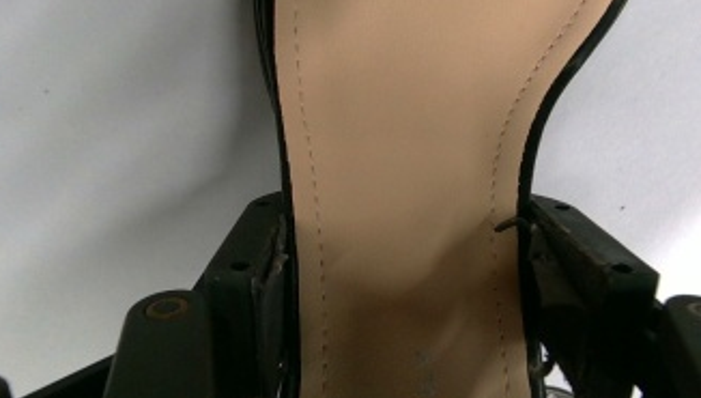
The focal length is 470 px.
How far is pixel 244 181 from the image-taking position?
0.122 metres

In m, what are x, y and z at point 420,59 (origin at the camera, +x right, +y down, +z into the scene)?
(0.012, -0.025, 0.083)

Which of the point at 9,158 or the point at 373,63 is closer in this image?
the point at 373,63

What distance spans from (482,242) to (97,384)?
6.4 centimetres

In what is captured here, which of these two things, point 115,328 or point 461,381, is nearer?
point 461,381

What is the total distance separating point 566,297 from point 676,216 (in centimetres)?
8.4

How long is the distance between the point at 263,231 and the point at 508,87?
0.050 m

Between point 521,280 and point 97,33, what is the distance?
4.28 inches

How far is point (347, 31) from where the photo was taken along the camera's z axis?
3.27 inches

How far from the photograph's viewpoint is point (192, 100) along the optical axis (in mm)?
116

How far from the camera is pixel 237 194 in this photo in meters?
0.122

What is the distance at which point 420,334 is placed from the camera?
0.271 feet

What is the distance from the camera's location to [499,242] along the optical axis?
0.085 meters

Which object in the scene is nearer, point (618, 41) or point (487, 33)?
point (487, 33)

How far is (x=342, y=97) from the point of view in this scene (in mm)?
84

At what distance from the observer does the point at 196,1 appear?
0.366 feet

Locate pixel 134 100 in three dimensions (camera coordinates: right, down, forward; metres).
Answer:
(-0.052, -0.024, 0.116)

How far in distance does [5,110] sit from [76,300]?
1.98 inches

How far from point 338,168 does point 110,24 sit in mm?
70

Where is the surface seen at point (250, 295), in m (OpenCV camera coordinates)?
(-0.014, 0.014, 0.068)

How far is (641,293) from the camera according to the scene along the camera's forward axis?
0.066 metres
